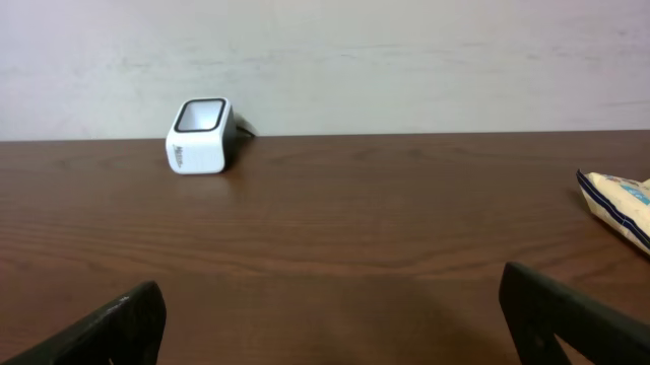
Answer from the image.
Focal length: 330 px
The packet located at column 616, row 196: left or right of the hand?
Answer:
right
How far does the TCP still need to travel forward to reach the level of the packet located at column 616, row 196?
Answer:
22.3cm
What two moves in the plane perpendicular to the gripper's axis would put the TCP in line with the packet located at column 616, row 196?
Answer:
29.5cm right, then 7.9cm down
